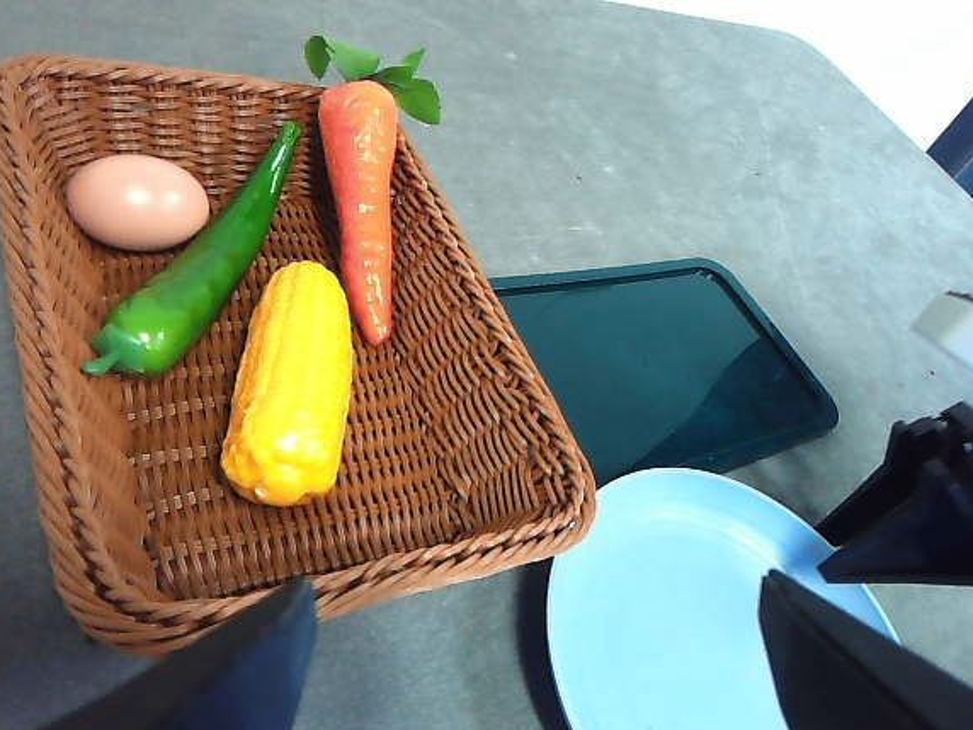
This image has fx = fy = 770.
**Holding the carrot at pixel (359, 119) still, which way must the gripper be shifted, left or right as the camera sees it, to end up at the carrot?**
left

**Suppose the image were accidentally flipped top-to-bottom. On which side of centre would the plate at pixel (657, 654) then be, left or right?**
right

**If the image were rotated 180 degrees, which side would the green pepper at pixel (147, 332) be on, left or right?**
right

